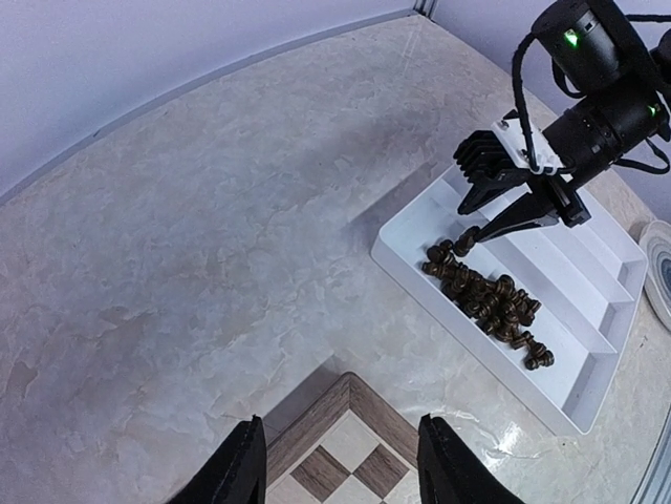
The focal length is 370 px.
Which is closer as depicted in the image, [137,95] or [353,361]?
[353,361]

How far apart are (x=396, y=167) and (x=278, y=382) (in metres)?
0.250

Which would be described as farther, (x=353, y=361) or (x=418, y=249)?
(x=418, y=249)

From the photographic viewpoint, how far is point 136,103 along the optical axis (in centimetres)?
39.6

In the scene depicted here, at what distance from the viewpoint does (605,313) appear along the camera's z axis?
34.6 centimetres

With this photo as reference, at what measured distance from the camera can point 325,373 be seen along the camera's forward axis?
28.0 cm

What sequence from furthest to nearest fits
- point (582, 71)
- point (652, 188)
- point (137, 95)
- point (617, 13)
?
point (652, 188), point (137, 95), point (582, 71), point (617, 13)

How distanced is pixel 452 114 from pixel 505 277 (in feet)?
0.788

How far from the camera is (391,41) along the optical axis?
0.518 m

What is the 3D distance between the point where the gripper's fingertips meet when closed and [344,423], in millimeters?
161

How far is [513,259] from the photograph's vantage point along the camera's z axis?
13.34 inches

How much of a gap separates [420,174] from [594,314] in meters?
0.256

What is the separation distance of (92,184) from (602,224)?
1.940 ft

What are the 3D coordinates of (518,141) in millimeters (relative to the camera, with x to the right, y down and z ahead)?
(115, -70, 208)

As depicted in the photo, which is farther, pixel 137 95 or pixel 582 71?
pixel 137 95

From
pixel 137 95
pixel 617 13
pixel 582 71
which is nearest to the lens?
pixel 617 13

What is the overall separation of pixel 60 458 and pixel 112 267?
0.173m

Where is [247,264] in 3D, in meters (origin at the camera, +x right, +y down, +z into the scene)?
(-0.076, 0.010, 0.311)

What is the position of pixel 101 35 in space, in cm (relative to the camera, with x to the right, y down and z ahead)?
(-25.0, -23.1, 29.0)

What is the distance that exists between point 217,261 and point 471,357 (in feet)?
0.774

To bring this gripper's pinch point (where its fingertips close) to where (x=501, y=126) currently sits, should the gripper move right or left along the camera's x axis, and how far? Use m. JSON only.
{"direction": "right", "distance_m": 0.105}

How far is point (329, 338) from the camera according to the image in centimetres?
29.3

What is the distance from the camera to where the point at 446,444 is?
76 millimetres

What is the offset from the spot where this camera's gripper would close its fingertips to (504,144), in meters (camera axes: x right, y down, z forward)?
(0.104, -0.119, 0.116)

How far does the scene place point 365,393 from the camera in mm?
253

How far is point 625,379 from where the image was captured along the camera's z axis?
1.031 ft

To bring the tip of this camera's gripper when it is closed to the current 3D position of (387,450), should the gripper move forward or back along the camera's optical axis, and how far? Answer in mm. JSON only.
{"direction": "forward", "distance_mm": 141}
